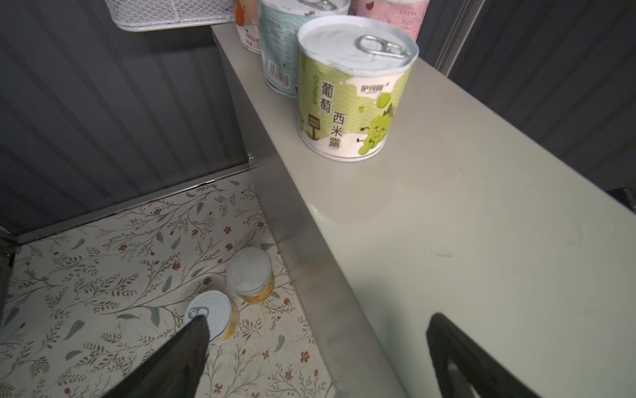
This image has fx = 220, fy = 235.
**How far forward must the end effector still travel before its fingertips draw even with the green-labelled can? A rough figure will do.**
~8 cm.

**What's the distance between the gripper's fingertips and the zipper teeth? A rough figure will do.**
Zipper teeth not found.

